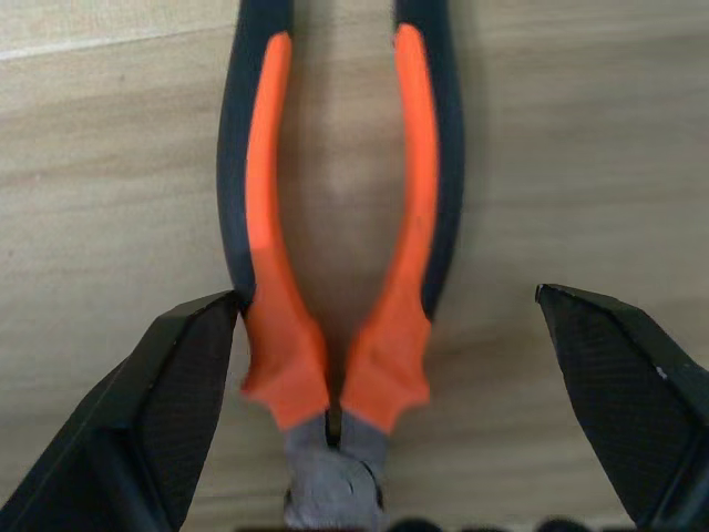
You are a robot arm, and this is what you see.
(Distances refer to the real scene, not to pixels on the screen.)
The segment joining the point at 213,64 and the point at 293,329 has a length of 2.6 inches.
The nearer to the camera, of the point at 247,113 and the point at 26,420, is the point at 247,113.
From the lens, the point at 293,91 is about 4.0 inches away.
